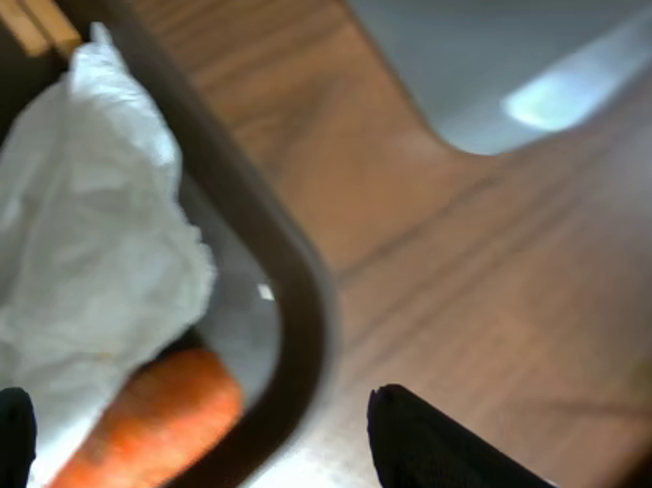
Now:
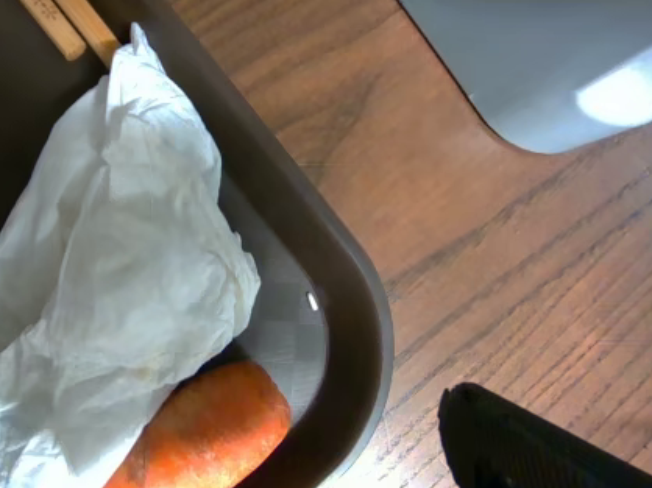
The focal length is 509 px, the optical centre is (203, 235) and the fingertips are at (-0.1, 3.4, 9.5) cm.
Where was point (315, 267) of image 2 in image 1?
[268, 259]
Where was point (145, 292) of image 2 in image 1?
[104, 280]
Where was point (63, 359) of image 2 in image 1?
[24, 345]
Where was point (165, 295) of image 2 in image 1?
[124, 283]
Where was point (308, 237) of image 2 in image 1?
[261, 231]
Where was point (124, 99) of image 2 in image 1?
[84, 95]
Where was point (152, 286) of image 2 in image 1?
[111, 275]
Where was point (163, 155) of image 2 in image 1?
[122, 150]
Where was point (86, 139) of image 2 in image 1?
[47, 134]
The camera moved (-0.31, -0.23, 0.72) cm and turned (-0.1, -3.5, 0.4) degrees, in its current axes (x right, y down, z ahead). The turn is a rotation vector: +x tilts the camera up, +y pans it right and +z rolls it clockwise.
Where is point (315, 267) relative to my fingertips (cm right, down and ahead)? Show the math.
Match in image 1: (268, 259)
Lens distortion: small
Without the rotation = (268, 259) rotated by (0.1, 3.5, -0.4) degrees = (300, 258)
Disparity in x = 300 - 315 = -15 px
Pixels from centre = 300 - 203 = 97 px
Depth = (focal length * move right - pixels from centre * move ahead) / disparity = (509 * (-0.31) - 97 * 0.72) / (-15) = (-157.79 - 69.84) / (-15) = -227.63 / (-15) = 15.2 cm
Right of the camera = (x - centre x) * depth / focal length = (315 - 203) * 15.2 / 509 = 3.3 cm
Down from the camera = (y - centre y) * depth / focal length = (267 - 235) * 15.2 / 509 = 1.0 cm
From the fingertips = (right, down, depth) - fingertips = (3.3, 1.0, 15.2) - (-0.1, 3.4, 9.5) = (3.4, -2.4, 5.7) cm
Between the fingers? no
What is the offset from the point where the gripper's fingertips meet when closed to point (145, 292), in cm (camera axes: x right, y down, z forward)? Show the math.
Match in image 1: (104, 280)
Lens distortion: small
Without the rotation = (104, 280) rotated by (0.1, 3.5, -0.4) degrees = (136, 279)
Disparity in y = 279 - 292 = -13 px
Pixels from centre = 279 - 235 = 44 px
Depth = (focal length * move down - pixels from centre * move ahead) / disparity = (509 * (-0.23) - 44 * 0.72) / (-13) = (-117.07 - 31.68) / (-13) = -148.75 / (-13) = 11.4 cm
Right of the camera = (x - centre x) * depth / focal length = (145 - 203) * 11.4 / 509 = -1.3 cm
Down from the camera = (y - centre y) * depth / focal length = (292 - 235) * 11.4 / 509 = 1.3 cm
From the fingertips = (right, down, depth) - fingertips = (-1.3, 1.3, 11.4) - (-0.1, 3.4, 9.5) = (-1.2, -2.1, 1.9) cm
Between the fingers? no
